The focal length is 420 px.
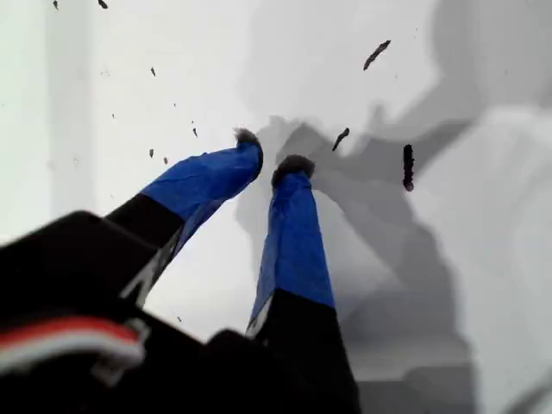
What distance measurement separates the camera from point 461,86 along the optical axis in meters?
0.15

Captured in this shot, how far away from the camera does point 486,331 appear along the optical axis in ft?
0.58

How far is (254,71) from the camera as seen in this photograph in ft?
0.62

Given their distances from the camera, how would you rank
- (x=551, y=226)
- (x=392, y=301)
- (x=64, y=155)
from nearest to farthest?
(x=551, y=226) < (x=392, y=301) < (x=64, y=155)

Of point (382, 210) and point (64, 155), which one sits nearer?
point (382, 210)

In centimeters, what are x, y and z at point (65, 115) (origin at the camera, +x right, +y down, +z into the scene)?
(-12.5, -5.5, 25.6)

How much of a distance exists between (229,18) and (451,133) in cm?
10.6

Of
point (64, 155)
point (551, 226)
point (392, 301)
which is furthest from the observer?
point (64, 155)

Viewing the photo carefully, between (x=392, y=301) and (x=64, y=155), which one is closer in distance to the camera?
(x=392, y=301)

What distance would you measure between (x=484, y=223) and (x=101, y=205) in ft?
0.70

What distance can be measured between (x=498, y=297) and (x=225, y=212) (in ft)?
0.43

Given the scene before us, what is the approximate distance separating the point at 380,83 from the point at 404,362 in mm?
127

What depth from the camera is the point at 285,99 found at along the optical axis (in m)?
0.19

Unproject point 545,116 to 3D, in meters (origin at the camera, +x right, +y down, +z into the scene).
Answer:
(0.092, -0.031, 0.145)

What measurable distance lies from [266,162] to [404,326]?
0.10m

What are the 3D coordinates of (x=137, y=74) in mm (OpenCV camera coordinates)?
(-70, -69, 221)

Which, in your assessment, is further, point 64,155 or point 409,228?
point 64,155

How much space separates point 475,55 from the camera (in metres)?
0.15

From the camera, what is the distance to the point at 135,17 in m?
0.21

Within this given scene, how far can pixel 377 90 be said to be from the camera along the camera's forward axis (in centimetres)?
16.7

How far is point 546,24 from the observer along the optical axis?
0.449 ft

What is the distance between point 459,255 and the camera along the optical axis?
17.2 centimetres

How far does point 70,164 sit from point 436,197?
0.22m
